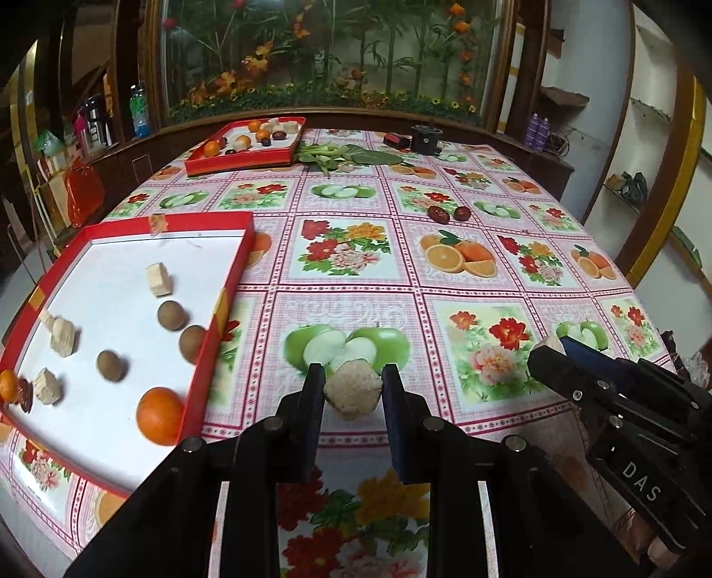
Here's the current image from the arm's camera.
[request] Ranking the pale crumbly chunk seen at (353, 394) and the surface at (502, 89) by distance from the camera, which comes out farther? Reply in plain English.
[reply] The more distant is the surface at (502, 89).
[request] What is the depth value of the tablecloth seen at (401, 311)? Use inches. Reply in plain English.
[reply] Looks like 7.3 in.
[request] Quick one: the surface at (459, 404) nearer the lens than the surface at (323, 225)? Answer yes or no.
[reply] yes
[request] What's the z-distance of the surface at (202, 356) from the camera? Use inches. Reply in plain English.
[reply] It's 4.8 in away.
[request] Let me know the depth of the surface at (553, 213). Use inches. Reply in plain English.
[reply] About 12.9 in.
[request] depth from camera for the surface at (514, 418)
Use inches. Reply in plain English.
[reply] 5.2 in, roughly.
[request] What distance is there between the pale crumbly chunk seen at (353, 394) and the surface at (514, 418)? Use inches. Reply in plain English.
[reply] Best guess: 4.1 in.
